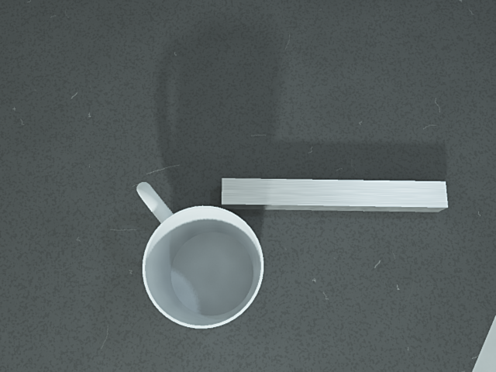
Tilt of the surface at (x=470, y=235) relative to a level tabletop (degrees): 0
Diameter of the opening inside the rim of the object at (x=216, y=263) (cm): 7.2
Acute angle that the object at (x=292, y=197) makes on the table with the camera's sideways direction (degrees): 1
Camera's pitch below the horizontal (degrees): 76
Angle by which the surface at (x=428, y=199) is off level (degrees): 0
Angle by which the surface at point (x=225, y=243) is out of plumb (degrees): 90
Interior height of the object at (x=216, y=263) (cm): 8.1
